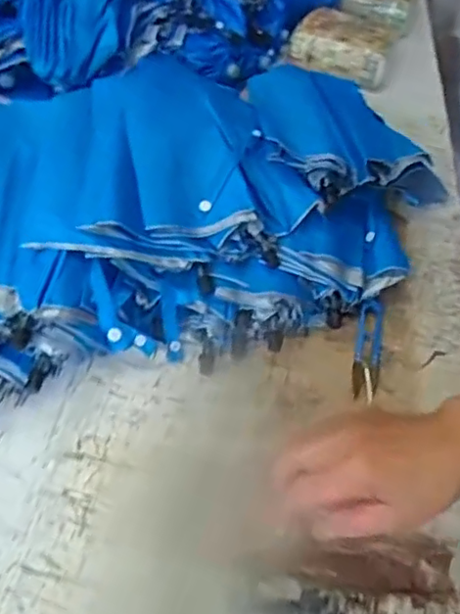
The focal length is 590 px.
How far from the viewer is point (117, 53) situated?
0.791m

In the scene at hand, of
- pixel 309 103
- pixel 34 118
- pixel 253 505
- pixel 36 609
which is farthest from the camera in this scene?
pixel 309 103

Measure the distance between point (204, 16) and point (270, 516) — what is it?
673 millimetres

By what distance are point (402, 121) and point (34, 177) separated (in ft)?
1.689

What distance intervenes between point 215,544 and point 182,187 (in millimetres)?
338

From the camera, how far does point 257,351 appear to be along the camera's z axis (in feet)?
1.933

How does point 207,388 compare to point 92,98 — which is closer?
point 207,388

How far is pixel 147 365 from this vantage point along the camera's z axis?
1.917 feet

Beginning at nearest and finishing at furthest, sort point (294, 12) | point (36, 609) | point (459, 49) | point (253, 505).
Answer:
point (36, 609)
point (253, 505)
point (294, 12)
point (459, 49)

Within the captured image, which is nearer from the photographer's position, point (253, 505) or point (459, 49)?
point (253, 505)

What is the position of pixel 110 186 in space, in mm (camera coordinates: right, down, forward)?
(-122, -124, 596)

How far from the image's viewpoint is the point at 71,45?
0.759m

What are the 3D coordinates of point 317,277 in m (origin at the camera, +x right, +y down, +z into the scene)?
(0.091, -0.031, 0.606)

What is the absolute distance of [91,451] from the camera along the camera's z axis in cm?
53.5

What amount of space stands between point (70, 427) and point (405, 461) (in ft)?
1.000

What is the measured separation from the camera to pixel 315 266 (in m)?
0.609

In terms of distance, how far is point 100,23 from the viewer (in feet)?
2.504

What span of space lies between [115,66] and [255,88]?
21.3cm

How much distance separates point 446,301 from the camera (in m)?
0.639

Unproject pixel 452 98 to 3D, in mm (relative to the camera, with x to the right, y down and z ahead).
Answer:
(424, -397, 1078)

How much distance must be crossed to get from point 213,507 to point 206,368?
12.9 cm

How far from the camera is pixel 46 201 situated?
59.0 cm

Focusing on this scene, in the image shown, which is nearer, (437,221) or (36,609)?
(36,609)
